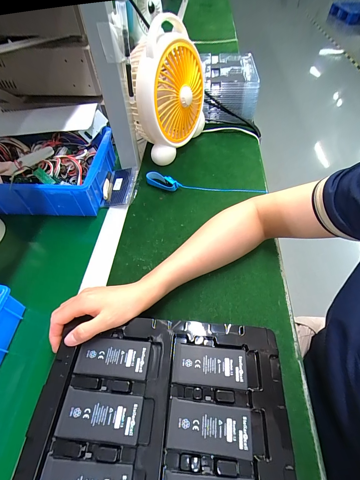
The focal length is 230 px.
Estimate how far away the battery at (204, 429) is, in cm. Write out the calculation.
Edges: (167, 423), (251, 434)
True span ≈ 9.0 cm
Apparent span = √((251 − 167)² + (434 − 423)²) = 85 px
Depth = focal length × true span ÷ apparent span = 230 × 9.0 ÷ 85 = 24.4 cm
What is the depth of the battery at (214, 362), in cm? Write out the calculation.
Edges: (172, 362), (246, 369)
True span ≈ 9.0 cm
Apparent span = √((246 − 172)² + (369 − 362)²) = 74 px
Depth = focal length × true span ÷ apparent span = 230 × 9.0 ÷ 74 = 28.0 cm
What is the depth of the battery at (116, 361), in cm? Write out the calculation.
Edges: (78, 354), (148, 361)
True span ≈ 8.7 cm
Apparent span = √((148 − 78)² + (361 − 354)²) = 70 px
Depth = focal length × true span ÷ apparent span = 230 × 8.7 ÷ 70 = 28.6 cm
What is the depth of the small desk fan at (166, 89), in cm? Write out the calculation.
Edges: (165, 12), (169, 164)
True span ≈ 34.3 cm
Apparent span = √((169 − 165)² + (164 − 12)²) = 152 px
Depth = focal length × true span ÷ apparent span = 230 × 34.3 ÷ 152 = 51.9 cm
